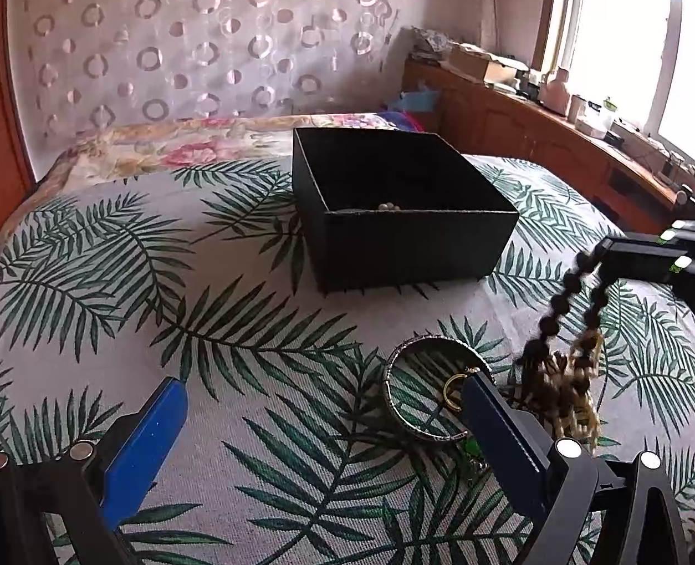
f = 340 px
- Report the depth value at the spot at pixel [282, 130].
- Around 117.9cm
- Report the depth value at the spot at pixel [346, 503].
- Around 11.7cm
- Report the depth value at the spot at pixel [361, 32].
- Around 166.3cm
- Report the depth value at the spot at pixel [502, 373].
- Around 17.3cm
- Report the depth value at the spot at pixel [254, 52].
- Around 156.8cm
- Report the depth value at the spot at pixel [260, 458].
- Around 12.7cm
